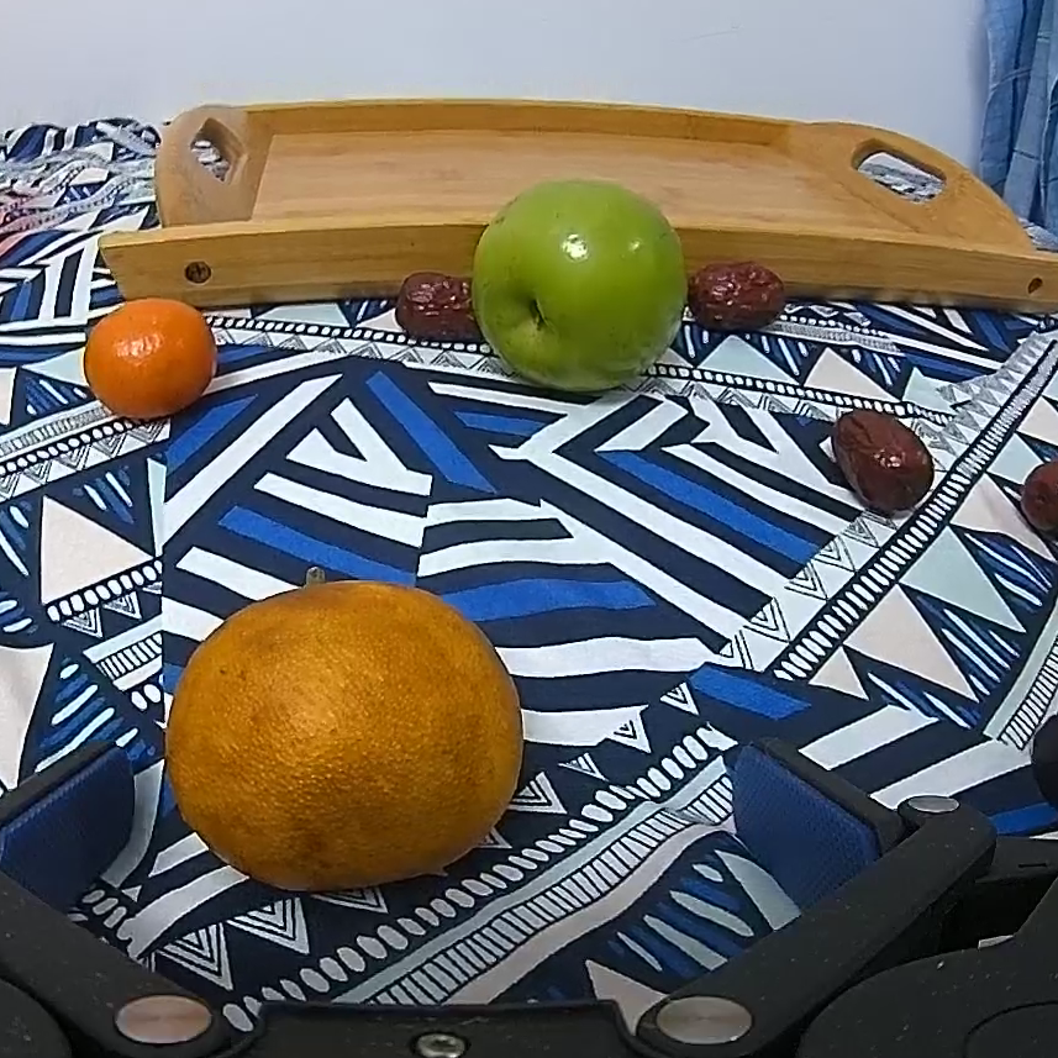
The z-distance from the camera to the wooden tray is 26.9 cm.
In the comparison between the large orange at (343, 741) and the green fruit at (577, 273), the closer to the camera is the large orange.
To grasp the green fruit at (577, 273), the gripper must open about 5.6 cm.
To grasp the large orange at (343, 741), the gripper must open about 4.7 cm.
